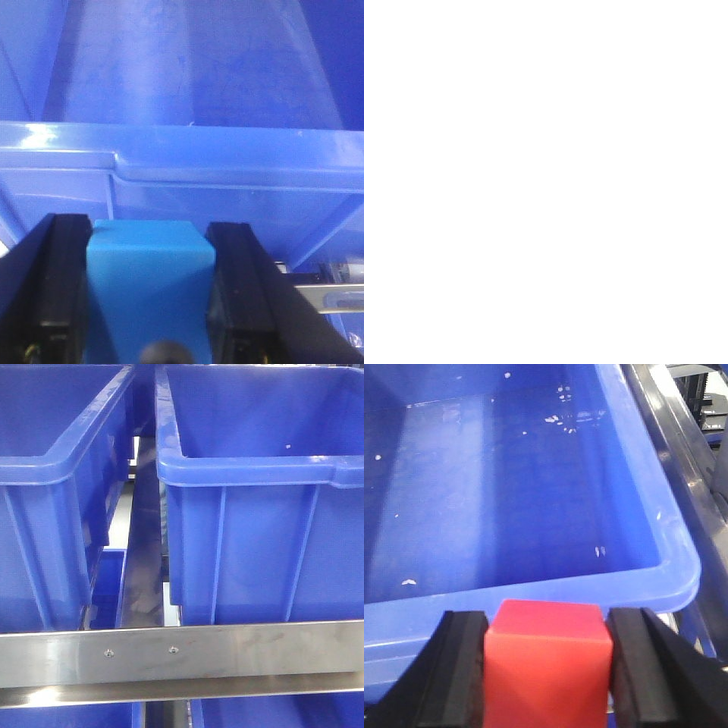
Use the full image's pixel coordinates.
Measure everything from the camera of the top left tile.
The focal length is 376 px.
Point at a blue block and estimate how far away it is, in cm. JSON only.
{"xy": [151, 291], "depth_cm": 9.9}
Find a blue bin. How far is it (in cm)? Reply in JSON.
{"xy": [146, 155], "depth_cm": 16.2}
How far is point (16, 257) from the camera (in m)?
0.089
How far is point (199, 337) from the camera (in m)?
0.102
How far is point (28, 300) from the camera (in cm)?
7.9
